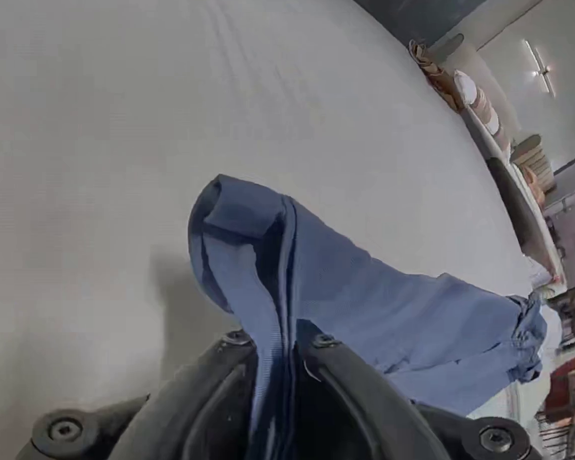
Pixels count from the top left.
[request] From the camera, how far is point (379, 237)? Reply in plain English.
[reply] Point (379, 237) sits about 0.241 m away.
[request] the depth at point (410, 133)? Reply in plain English.
[reply] 0.423 m.
[request] Which object lies further away from the lens, point (318, 183) or point (288, 18)? Reply in plain English.
[reply] Point (288, 18) lies farther out.
[request] From the camera's point of view, is point (56, 53) more than 0.08 m away?
[reply] yep
